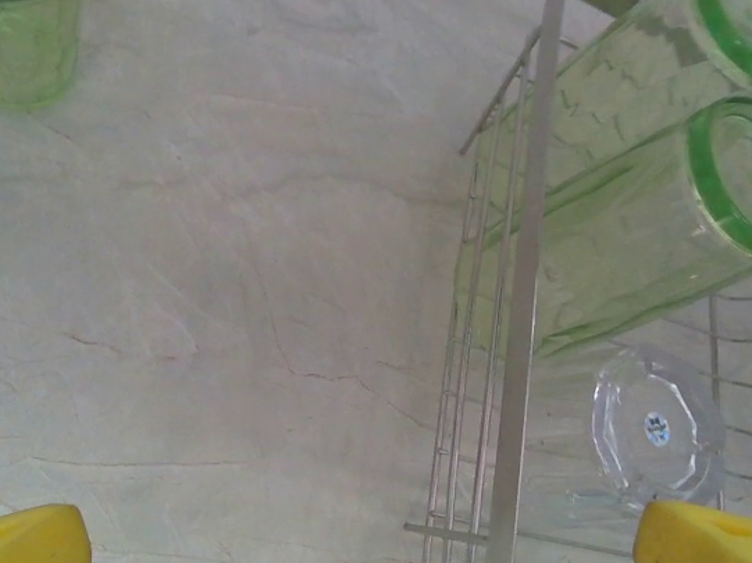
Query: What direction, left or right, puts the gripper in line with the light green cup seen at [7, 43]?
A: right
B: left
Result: B
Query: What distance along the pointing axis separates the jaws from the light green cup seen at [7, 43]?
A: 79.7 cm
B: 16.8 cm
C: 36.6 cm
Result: B
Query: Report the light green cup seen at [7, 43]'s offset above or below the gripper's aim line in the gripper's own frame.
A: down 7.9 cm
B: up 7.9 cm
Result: B
